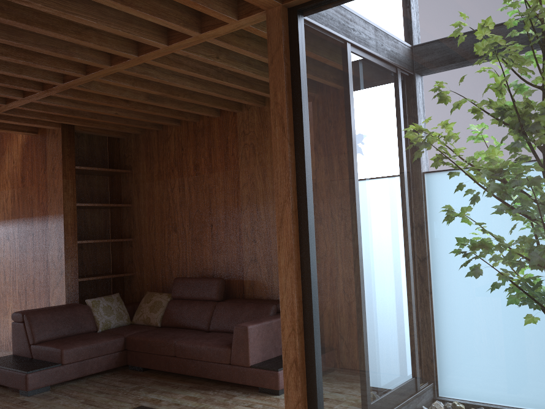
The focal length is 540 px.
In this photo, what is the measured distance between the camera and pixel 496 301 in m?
2.18

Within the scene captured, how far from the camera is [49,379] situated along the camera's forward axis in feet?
14.0

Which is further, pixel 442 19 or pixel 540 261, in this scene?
pixel 442 19

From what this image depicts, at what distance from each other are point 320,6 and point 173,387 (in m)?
2.98

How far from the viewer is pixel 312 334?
268 cm

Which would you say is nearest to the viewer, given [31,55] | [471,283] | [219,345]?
[471,283]

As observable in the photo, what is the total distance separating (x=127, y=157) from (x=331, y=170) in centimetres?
397

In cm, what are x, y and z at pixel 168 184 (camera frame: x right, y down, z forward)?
(-109, -21, 570)

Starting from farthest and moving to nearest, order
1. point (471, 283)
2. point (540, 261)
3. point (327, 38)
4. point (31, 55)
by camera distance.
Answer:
point (31, 55) → point (327, 38) → point (471, 283) → point (540, 261)

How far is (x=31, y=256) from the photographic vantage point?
5.73m

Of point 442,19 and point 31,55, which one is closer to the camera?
point 442,19

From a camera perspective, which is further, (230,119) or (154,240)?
(154,240)

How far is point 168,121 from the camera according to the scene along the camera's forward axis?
18.0ft

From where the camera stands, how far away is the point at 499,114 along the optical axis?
85.8 inches

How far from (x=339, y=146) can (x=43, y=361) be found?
327cm

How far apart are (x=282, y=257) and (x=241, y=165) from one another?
2464mm

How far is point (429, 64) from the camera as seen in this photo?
2.36 metres

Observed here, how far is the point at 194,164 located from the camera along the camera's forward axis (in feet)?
17.9

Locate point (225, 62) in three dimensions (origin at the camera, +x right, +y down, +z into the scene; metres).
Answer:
(-0.32, -0.96, 3.68)

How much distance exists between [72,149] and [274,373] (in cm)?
315

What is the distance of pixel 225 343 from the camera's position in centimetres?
422

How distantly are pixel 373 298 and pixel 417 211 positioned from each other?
45cm

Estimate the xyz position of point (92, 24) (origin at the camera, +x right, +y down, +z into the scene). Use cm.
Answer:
(-96, -96, 290)
